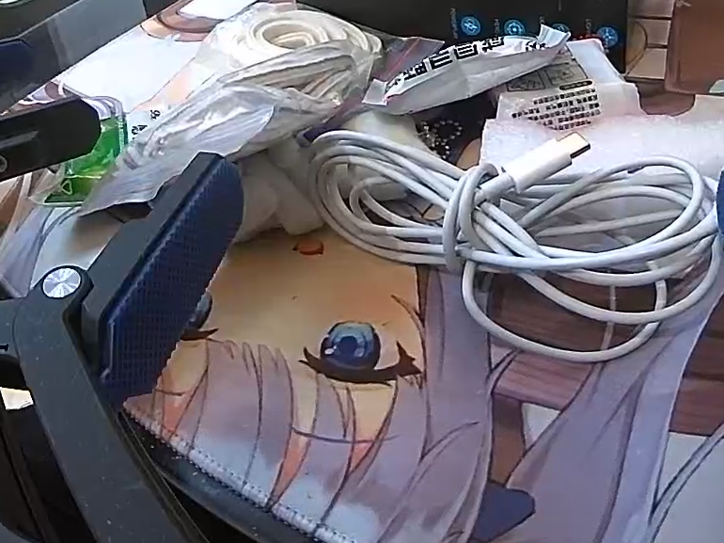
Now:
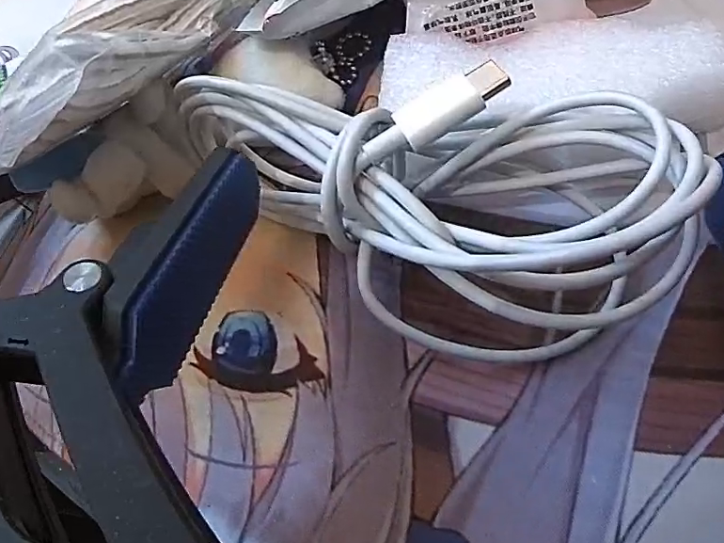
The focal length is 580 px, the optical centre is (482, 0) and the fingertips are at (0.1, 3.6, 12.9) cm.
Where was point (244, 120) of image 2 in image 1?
[379, 168]
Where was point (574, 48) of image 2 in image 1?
[633, 134]
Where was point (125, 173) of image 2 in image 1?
[261, 206]
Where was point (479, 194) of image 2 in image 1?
[554, 236]
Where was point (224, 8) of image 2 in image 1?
[347, 87]
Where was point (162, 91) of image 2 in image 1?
[297, 144]
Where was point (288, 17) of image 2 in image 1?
[405, 97]
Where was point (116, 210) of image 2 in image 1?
[242, 237]
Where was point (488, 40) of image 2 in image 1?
[562, 129]
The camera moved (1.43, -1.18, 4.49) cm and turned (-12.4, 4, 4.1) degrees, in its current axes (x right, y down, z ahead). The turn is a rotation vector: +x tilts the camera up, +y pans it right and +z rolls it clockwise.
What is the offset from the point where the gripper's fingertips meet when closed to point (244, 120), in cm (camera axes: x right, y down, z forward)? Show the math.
Same point in image 1: (379, 168)
Lens distortion: too large to triangulate
Estimated depth ≈ 12.2 cm
Right of the camera ≈ -5.4 cm
Down from the camera ≈ 2.7 cm
Offset = (right, down, depth) - fingertips = (-5.4, 2.7, 12.2) - (0.1, 3.6, 12.9) = (-5.5, -0.9, -0.7) cm
Would the fingertips close on that exact spot? no
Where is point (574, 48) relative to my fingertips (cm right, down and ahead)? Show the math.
Same point in image 1: (633, 134)
Lens distortion: too large to triangulate
Estimated depth ≈ 14.8 cm
Right of the camera = (x - centre x) × depth / focal length = (574 - 482) × 14.8 / 580 = 2.3 cm
Down from the camera = (y - centre y) × depth / focal length = (48 - 0) × 14.8 / 580 = 1.2 cm
Offset = (right, down, depth) - fingertips = (2.3, 1.2, 14.8) - (0.1, 3.6, 12.9) = (2.2, -2.4, 1.9) cm
Would the fingertips close on that exact spot? no
